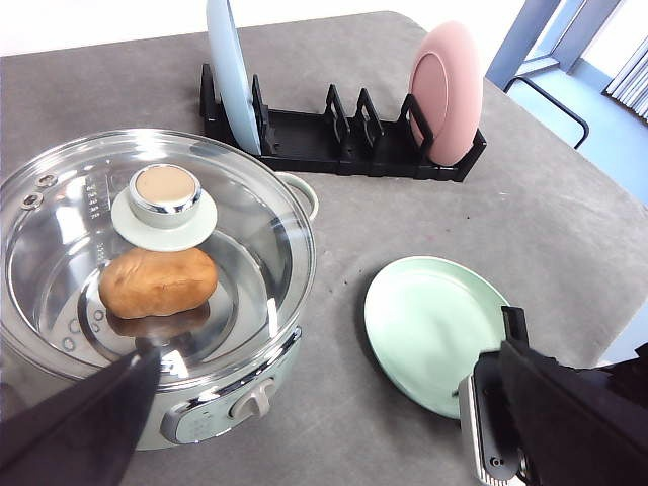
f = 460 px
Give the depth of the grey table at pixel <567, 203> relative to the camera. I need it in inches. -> 31.6 in
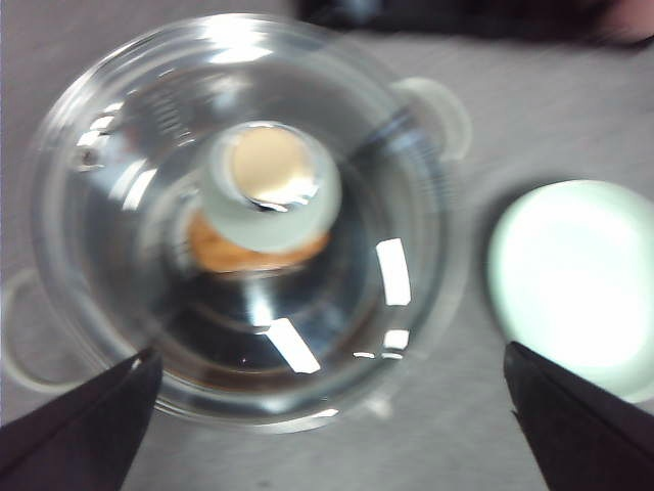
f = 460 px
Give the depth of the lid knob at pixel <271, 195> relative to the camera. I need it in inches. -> 8.4 in
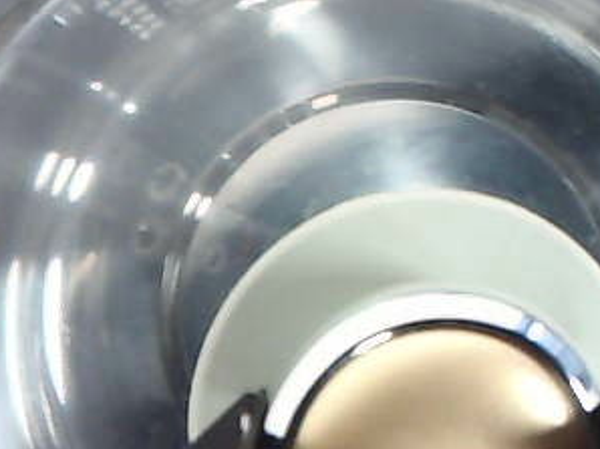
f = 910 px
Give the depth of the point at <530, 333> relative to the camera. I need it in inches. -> 4.4 in
